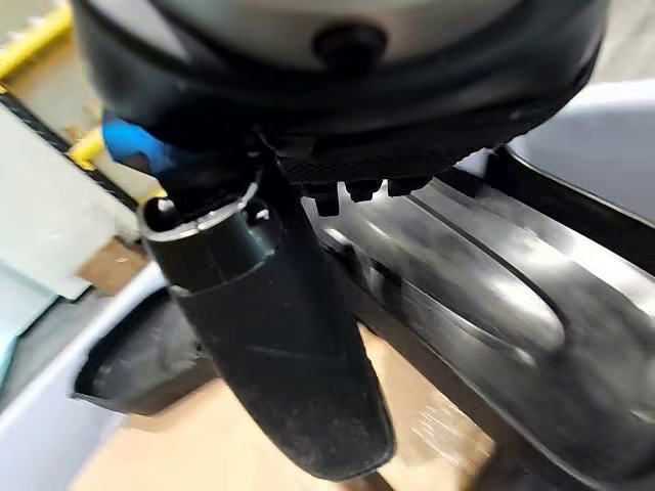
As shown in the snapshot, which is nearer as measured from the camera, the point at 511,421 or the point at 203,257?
the point at 203,257

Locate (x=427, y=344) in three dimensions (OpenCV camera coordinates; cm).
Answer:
(4.8, 4.2, 14.7)

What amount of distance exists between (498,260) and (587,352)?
0.171 feet

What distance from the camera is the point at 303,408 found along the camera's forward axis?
3.21 inches

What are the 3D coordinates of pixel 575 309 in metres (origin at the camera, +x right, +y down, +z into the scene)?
(0.108, 0.023, 0.134)

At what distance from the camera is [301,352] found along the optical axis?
0.074 m

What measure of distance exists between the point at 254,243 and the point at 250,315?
0.053 ft

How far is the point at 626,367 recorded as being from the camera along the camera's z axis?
11.7 cm

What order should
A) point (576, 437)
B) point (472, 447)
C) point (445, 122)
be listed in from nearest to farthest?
1. point (445, 122)
2. point (576, 437)
3. point (472, 447)

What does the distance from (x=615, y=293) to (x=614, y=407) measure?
0.157 ft

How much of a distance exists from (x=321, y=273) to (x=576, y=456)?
11.8 cm

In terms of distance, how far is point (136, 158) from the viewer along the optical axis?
61mm

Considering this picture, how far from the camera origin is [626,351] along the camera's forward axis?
120mm

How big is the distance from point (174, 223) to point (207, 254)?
0.013 metres

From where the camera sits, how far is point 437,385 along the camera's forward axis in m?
0.157

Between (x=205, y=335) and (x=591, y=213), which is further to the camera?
(x=591, y=213)

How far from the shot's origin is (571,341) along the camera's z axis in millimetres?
129

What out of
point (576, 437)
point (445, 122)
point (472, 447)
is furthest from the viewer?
point (472, 447)

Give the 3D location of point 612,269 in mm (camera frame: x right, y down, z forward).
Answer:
(127, 6, 137)

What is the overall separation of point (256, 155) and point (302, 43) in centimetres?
2.4

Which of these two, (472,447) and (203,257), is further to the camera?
(472,447)

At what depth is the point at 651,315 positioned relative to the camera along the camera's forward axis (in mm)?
123

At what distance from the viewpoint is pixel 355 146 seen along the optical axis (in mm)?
61
